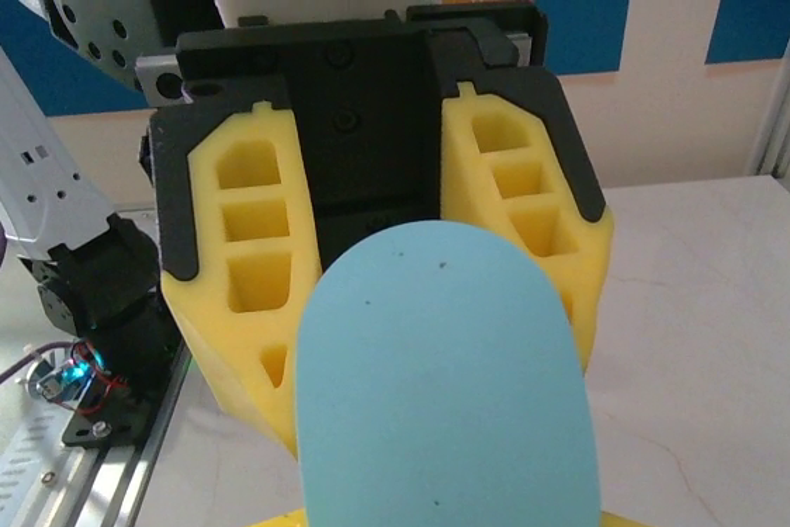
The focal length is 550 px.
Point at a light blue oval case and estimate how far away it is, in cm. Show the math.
Pixel: (444, 432)
Edges: (301, 458), (589, 416)
Size in the image = √((589 − 301)² + (458 − 416)²) = 291 px
Actual size ≈ 3.8 cm
Depth = focal length × actual size ÷ size in the image = 550 × 3.8 ÷ 291 = 7.2 cm
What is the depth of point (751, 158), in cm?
77.0
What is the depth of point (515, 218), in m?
0.103
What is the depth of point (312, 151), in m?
0.132
